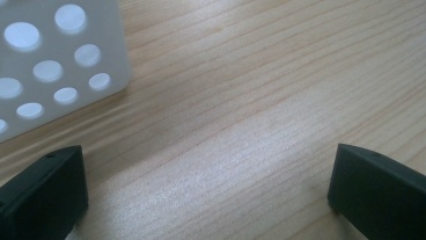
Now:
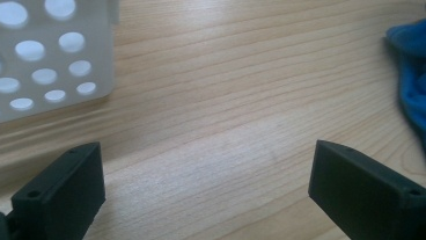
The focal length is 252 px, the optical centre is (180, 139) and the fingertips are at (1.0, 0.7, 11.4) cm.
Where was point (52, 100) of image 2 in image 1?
[64, 101]
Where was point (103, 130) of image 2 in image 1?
[126, 128]
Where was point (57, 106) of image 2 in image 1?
[71, 108]
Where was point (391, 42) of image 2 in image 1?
out of view
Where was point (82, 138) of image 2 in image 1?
[103, 141]
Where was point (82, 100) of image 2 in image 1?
[98, 97]
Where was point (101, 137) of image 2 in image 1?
[125, 137]
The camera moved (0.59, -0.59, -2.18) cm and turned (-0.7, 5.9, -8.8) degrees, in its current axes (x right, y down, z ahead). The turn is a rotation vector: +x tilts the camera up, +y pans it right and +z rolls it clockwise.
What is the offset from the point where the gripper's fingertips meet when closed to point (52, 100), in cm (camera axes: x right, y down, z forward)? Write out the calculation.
Same point in image 1: (64, 101)
Lens distortion: small
With the camera's turn undone = (64, 101) rotated by (0.7, -5.9, 8.8) degrees = (39, 75)
Disparity in y = 75 − 100 = -25 px
Pixels from centre = 75 − 139 = -64 px
Depth = (focal length × move down − pixels from centre × move ahead) ÷ disparity = (252 × (-0.59) − (-64) × (-2.18)) ÷ (-25) = (-148.68 − 139.52) ÷ (-25) = -288.2 ÷ (-25) = 11.5 cm
Right of the camera = (x − centre x) × depth ÷ focal length = (52 − 180) × 11.5 ÷ 252 = -5.8 cm
Down from the camera = (y − centre y) × depth ÷ focal length = (100 − 139) × 11.5 ÷ 252 = -1.8 cm
From the fingertips = (right, down, depth) − fingertips = (-5.8, -1.8, 11.5) − (1.0, 0.7, 11.4) = (-6.8, -2.5, 0.1) cm
Between the fingers? no
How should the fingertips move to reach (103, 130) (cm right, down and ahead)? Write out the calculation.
Same point in image 1: (126, 128)
Lens distortion: small
With the camera's turn undone = (126, 128) rotated by (0.7, -5.9, 8.8) degrees = (101, 114)
Disparity in y = 114 − 130 = -16 px
Pixels from centre = 114 − 139 = -25 px
Depth = (focal length × move down − pixels from centre × move ahead) ÷ disparity = (252 × (-0.59) − (-25) × (-2.18)) ÷ (-16) = (-148.68 − 54.5) ÷ (-16) = -203.18 ÷ (-16) = 12.7 cm
Right of the camera = (x − centre x) × depth ÷ focal length = (103 − 180) × 12.7 ÷ 252 = -3.9 cm
Down from the camera = (y − centre y) × depth ÷ focal length = (130 − 139) × 12.7 ÷ 252 = -0.5 cm
From the fingertips = (right, down, depth) − fingertips = (-3.9, -0.5, 12.7) − (1.0, 0.7, 11.4) = (-4.9, -1.2, 1.3) cm
Between the fingers? no
